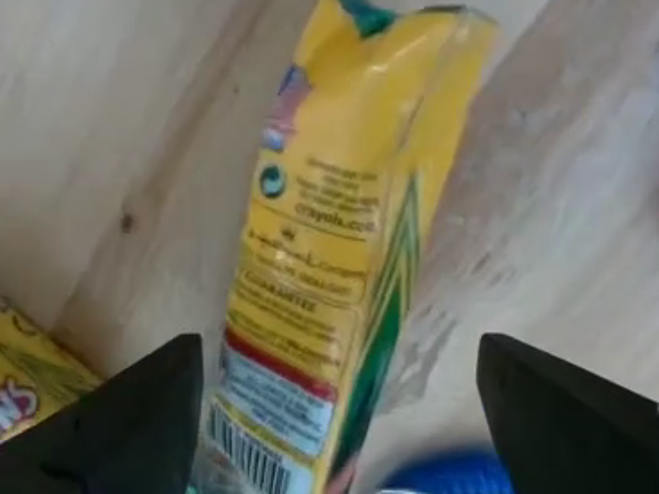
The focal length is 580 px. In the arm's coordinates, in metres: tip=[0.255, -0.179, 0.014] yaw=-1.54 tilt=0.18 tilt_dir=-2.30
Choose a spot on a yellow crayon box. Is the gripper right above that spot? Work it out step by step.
Yellow crayon box: at (334, 264)
Where the gripper would land: (338, 353)
Offset right in the picture ≈ -0.002 m
Offset up in the picture ≈ 0.022 m
Picture right, in the arm's axes = (cos(yaw), sin(yaw)) = (cos(-1.54), sin(-1.54)) = (0.031, -1.000)
Picture up, in the arm's axes = (-sin(yaw), cos(yaw)) = (1.000, 0.031)
Move = offset right · picture right + offset up · picture up = -0.002 · (0.031, -1.000) + 0.022 · (1.000, 0.031) = (0.022, 0.003) m
New position = tip + move = (0.255, -0.179) + (0.022, 0.003) = (0.277, -0.176) m
Length of the move = √(0.022² + 0.003²) = 0.022 m
Lined up (within 0.02 m)? 0.022 ≥ 0.02, so no
